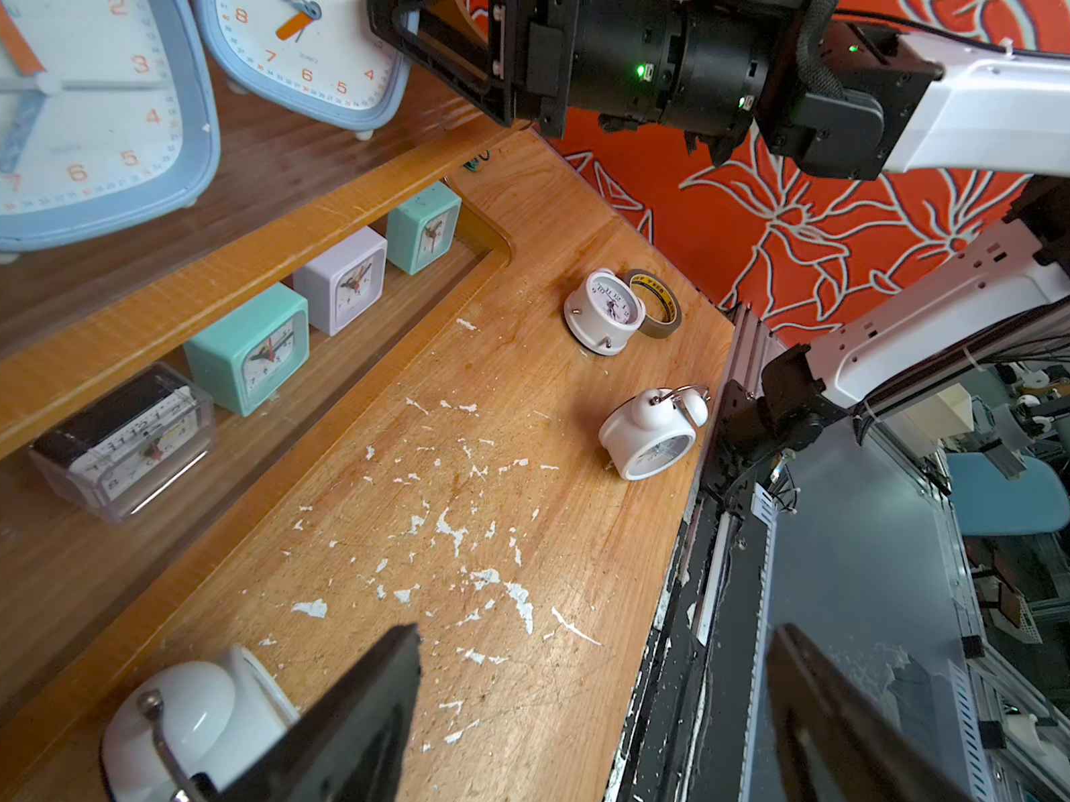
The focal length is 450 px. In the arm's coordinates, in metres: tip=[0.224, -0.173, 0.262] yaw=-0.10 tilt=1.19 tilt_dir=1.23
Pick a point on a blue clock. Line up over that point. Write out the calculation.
Blue clock: pixel (78, 121)
Spot straight below the gripper: (369, 718)
Error right in the picture: about -0.164 m
Error up in the picture: about 0.138 m
Picture right, in the arm's axes = (cos(yaw), sin(yaw)) = (cos(-0.10), sin(-0.10)) = (0.995, -0.100)
Picture up, in the arm's axes = (-sin(yaw), cos(yaw)) = (0.100, 0.995)
Move = error right * picture right + error up * picture up = -0.164 * (0.995, -0.100) + 0.138 * (0.100, 0.995) = (-0.149, 0.154) m
Goal = tip + move = (0.224, -0.173) + (-0.149, 0.154) = (0.075, -0.019) m
Distance to move = sqrt((-0.149)^2 + 0.154^2) = 0.214 m
Lined up already (within 0.02 m)? 0.214 >= 0.02, so no
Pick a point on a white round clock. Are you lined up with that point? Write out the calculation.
White round clock: pixel (605, 311)
Spot straight below the gripper: (369, 718)
Error right in the picture: about 0.147 m
Error up in the picture: about 0.360 m
Picture right, in the arm's axes = (cos(yaw), sin(yaw)) = (cos(-0.10), sin(-0.10)) = (0.995, -0.100)
Picture up, in the arm's axes = (-sin(yaw), cos(yaw)) = (0.100, 0.995)
Move = error right * picture right + error up * picture up = 0.147 * (0.995, -0.100) + 0.360 * (0.100, 0.995) = (0.182, 0.343) m
Goal = tip + move = (0.224, -0.173) + (0.182, 0.343) = (0.406, 0.170) m
Distance to move = sqrt(0.182^2 + 0.343^2) = 0.388 m
Lined up (within 0.02 m)? 0.388 >= 0.02, so no
